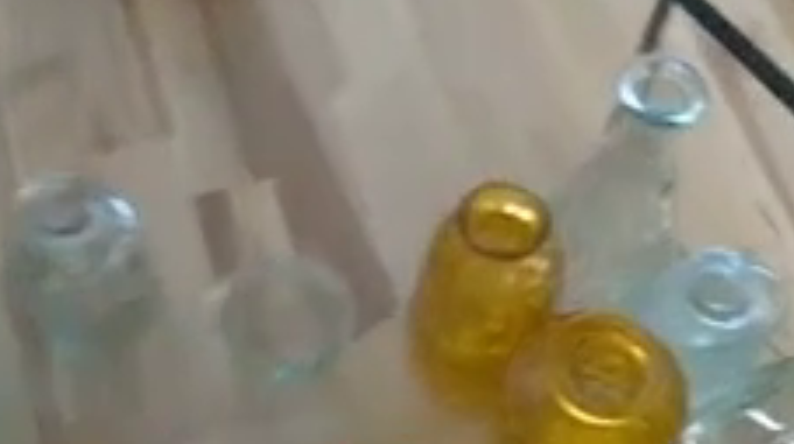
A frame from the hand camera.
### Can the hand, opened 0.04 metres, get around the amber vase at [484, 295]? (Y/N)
N.

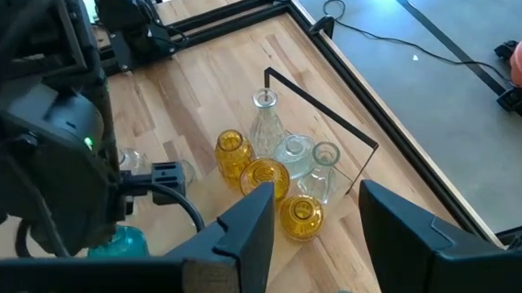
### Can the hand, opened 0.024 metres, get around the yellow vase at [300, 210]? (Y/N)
N.

